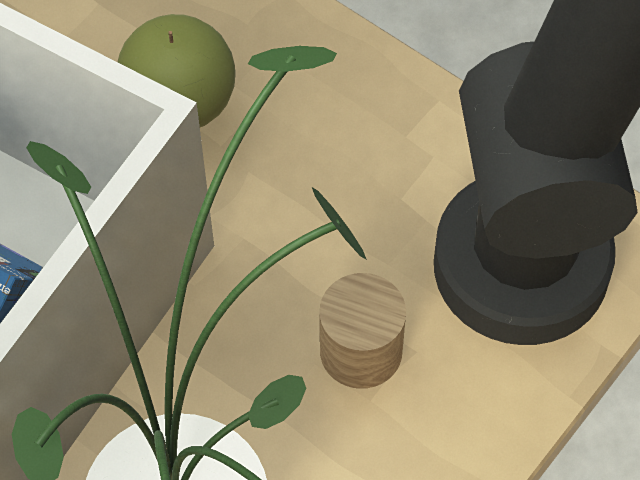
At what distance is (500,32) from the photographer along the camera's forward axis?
7.410 ft

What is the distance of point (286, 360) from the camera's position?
105.7cm

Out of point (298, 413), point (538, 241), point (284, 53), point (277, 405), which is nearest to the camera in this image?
point (284, 53)

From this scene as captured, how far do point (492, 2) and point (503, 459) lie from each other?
1.346 meters

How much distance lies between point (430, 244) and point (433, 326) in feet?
0.197

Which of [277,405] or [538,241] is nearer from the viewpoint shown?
[277,405]

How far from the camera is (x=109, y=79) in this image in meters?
0.956

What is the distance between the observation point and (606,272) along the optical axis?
104.7 cm

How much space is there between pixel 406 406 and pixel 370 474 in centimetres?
5.1

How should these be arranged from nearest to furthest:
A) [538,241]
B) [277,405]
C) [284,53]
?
1. [284,53]
2. [277,405]
3. [538,241]

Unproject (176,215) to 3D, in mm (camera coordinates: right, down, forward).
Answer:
(-87, -15, 1005)

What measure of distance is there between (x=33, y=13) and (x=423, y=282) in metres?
0.348

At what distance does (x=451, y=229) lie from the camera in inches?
41.82

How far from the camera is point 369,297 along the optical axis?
101.5 centimetres

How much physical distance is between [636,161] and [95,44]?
113.6 cm

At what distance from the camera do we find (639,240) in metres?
1.098

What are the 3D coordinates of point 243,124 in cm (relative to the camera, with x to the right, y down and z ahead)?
(-3.3, -4.9, 70.9)

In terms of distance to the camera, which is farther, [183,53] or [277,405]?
[183,53]

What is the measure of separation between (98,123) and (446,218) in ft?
0.754

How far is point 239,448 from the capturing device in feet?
3.047

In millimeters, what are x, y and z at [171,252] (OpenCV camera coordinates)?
(-92, 8, 1028)

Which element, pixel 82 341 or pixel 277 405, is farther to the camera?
pixel 82 341

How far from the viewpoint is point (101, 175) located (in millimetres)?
1070
